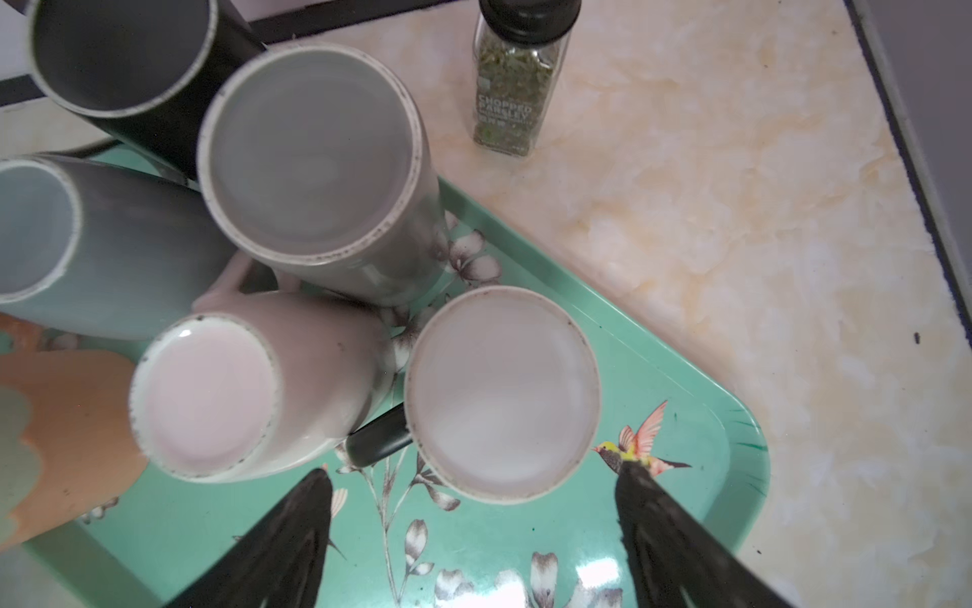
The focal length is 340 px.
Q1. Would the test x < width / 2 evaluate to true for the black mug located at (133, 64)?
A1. yes

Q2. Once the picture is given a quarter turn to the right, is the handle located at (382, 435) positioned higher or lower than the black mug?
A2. lower

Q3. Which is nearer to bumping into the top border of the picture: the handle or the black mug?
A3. the black mug

